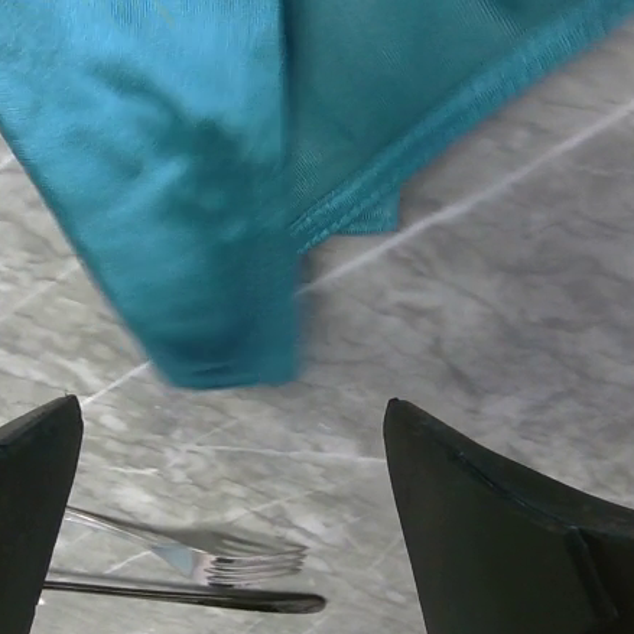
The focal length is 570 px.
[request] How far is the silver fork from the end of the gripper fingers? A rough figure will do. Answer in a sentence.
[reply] The Euclidean distance from the gripper fingertips to the silver fork is 0.12 m.
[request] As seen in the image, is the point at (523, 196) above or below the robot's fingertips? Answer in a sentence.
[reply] The point at (523, 196) appears above the robot's fingertips in the image.
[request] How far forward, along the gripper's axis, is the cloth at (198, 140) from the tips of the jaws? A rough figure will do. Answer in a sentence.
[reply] The approach-axis offset between the TCP and the cloth is 0.05 m.
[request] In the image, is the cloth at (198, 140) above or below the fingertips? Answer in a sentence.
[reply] In the image, the cloth at (198, 140) is above the fingertips.
